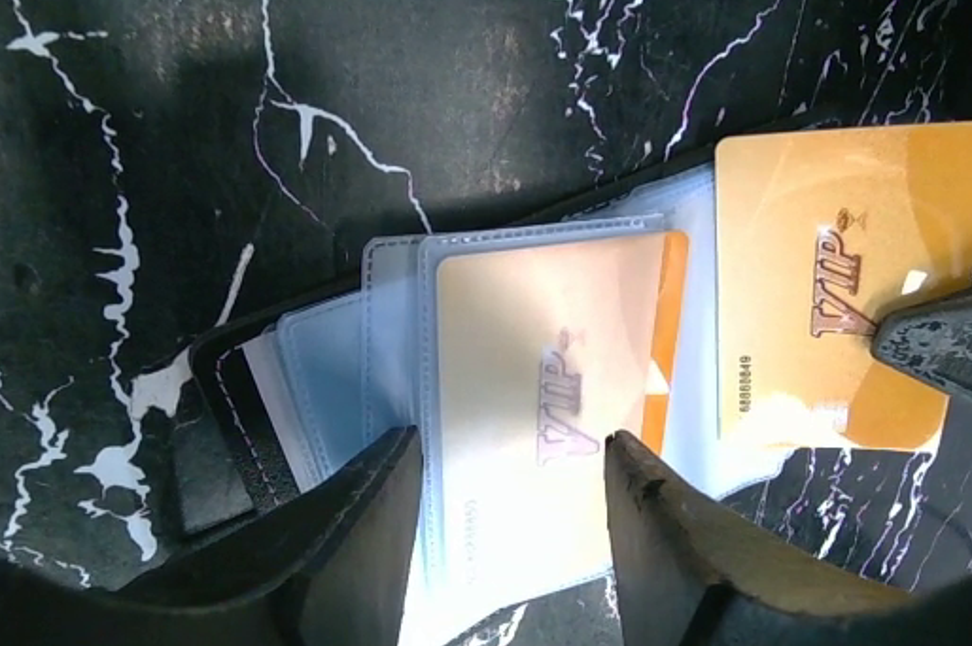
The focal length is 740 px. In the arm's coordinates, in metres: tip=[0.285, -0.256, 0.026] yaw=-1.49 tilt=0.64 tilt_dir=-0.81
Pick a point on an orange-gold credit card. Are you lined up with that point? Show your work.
Orange-gold credit card: pixel (844, 227)
Going straight down, the gripper lands at: (492, 429)
Error right in the image ≈ 0.078 m
Error up in the image ≈ 0.037 m
Image right, in the arm's axes = (cos(yaw), sin(yaw)) = (cos(-1.49), sin(-1.49)) = (0.081, -0.997)
Image up, in the arm's axes = (-sin(yaw), cos(yaw)) = (0.997, 0.081)
Move = error right * image right + error up * image up = 0.078 * (0.081, -0.997) + 0.037 * (0.997, 0.081) = (0.043, -0.075) m
Target = tip + move = (0.285, -0.256) + (0.043, -0.075) = (0.328, -0.331) m
Distance to move = sqrt(0.043^2 + (-0.075)^2) = 0.086 m
Lined up (within 0.02 m)? 0.086 >= 0.02, so no
